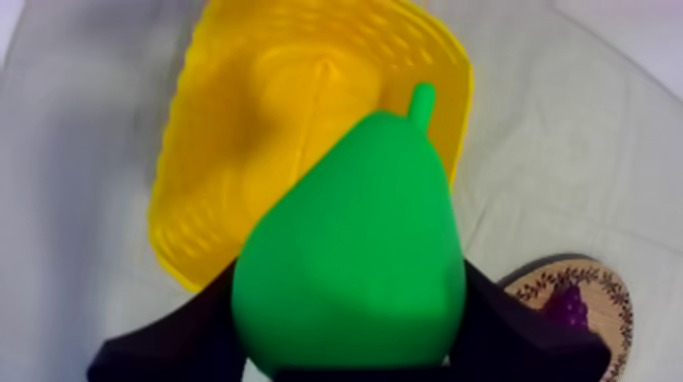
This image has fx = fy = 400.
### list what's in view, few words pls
toy pear, basket, patterned round board, small fruit-like piece, gripper

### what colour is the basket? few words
bright yellow

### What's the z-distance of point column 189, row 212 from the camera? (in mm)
259

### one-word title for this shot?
Pear

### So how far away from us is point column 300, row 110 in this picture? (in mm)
329

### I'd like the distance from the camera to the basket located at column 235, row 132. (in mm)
312

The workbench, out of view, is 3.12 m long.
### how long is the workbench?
The workbench is 3.12 m long.

